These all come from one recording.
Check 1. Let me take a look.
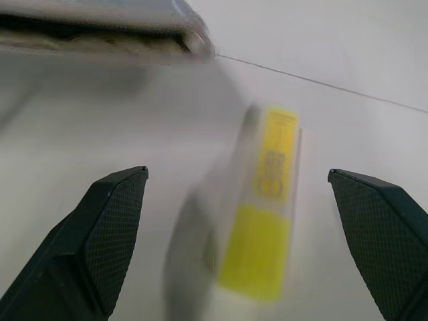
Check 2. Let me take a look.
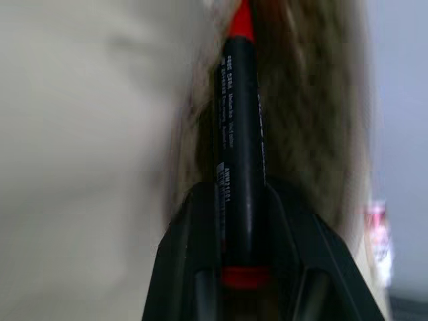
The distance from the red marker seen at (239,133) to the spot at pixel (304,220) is 4.5 centimetres.
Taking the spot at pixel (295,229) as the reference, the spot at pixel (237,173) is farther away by 2.9 centimetres.
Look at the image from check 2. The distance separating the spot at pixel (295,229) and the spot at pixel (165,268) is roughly 3.3 centimetres.
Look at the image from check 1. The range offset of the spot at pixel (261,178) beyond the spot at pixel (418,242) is 8.9 centimetres.
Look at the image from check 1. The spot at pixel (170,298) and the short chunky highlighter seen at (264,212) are 5.9 centimetres apart.
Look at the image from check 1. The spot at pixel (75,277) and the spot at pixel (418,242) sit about 7.7 centimetres from each other.
